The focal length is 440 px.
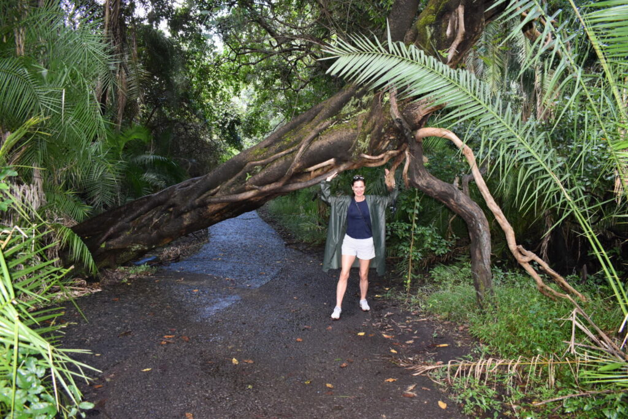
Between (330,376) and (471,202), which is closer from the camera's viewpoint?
(330,376)

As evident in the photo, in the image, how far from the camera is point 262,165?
6.20m

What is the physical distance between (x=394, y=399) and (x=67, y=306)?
414 cm

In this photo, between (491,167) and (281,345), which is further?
(491,167)

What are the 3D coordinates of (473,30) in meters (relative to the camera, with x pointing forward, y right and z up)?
(5.11, 1.86, 2.09)

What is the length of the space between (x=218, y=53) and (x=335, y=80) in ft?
15.1

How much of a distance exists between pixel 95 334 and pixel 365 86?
4.48m

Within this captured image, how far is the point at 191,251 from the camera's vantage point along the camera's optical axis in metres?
9.45

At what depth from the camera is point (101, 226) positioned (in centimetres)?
670

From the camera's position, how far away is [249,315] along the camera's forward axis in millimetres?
5629

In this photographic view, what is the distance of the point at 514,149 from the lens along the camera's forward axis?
11.6ft

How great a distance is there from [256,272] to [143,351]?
144 inches

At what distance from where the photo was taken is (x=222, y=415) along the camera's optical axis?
3.41 meters

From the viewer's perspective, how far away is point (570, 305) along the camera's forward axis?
456 cm

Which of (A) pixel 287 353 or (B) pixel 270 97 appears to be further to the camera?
(B) pixel 270 97

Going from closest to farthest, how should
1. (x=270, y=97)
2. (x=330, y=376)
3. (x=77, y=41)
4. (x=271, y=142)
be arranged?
1. (x=330, y=376)
2. (x=77, y=41)
3. (x=271, y=142)
4. (x=270, y=97)

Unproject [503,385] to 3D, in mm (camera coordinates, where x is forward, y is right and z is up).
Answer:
(3797, 1649, -1529)

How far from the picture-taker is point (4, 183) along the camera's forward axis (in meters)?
2.27

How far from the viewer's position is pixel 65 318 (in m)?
5.05

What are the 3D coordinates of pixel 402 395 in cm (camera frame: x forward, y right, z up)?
(373, 75, -159)

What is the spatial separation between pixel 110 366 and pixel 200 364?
0.81 meters

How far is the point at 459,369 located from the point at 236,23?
8.08 metres

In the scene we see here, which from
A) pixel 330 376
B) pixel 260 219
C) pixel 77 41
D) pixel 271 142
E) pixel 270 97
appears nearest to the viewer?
pixel 330 376
